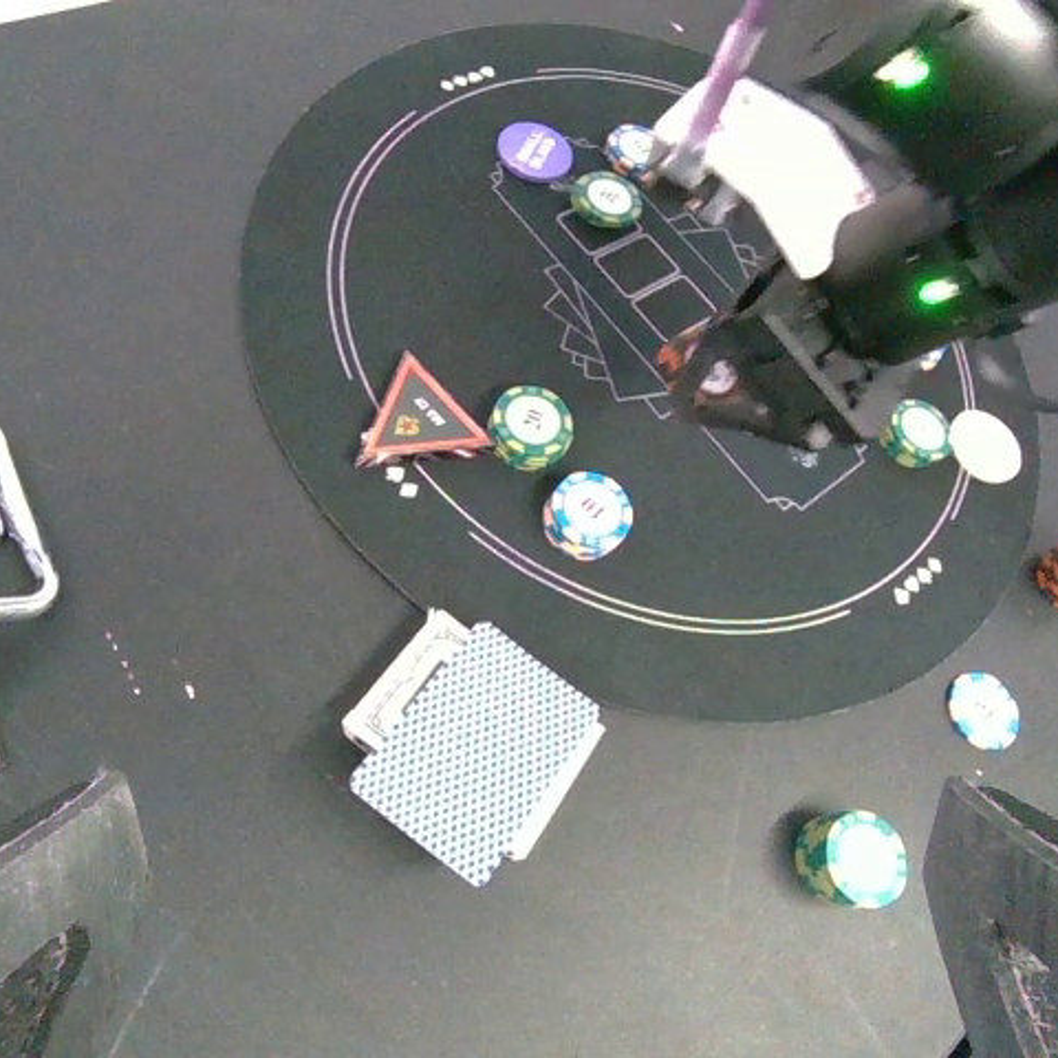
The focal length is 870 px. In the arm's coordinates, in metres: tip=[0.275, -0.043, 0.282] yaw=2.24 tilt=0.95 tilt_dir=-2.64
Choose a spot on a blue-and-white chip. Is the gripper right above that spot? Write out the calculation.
Blue-and-white chip: at (984, 715)
Where the gripper would land: (374, 938)
Offset right in the image ≈ 0.300 m
Offset up in the image ≈ 0.111 m
Image right, in the arm's axes = (cos(yaw), sin(yaw)) = (cos(2.24), sin(2.24)) = (-0.620, 0.784)
Image up, in the arm's axes = (-sin(yaw), cos(yaw)) = (-0.784, -0.620)
Move = offset right × image right + offset up × image up = 0.300 × (-0.620, 0.784) + 0.111 × (-0.784, -0.620) = (-0.273, 0.166) m
Goal = tip + move = (0.275, -0.043) + (-0.273, 0.166) = (0.002, 0.123) m
Length of the move = √((-0.273)² + 0.166²) = 0.320 m
Lined up (within 0.02 m)? 0.320 ≥ 0.02, so no
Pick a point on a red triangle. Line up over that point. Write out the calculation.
Red triangle: at (422, 419)
Where the gripper would land: (374, 938)
Offset right in the image ≈ 0.000 m
Offset up in the image ≈ 0.231 m
Image right, in the arm's axes = (cos(yaw), sin(yaw)) = (cos(2.24), sin(2.24)) = (-0.620, 0.784)
Image up, in the arm's axes = (-sin(yaw), cos(yaw)) = (-0.784, -0.620)
Move = offset right × image right + offset up × image up = 0.000 × (-0.620, 0.784) + 0.231 × (-0.784, -0.620) = (-0.181, -0.143) m
Goal = tip + move = (0.275, -0.043) + (-0.181, -0.143) = (0.094, -0.186) m
Length of the move = √((-0.181)² + (-0.143)²) = 0.231 m
Already lined up (within 0.02 m)? 0.231 ≥ 0.02, so no
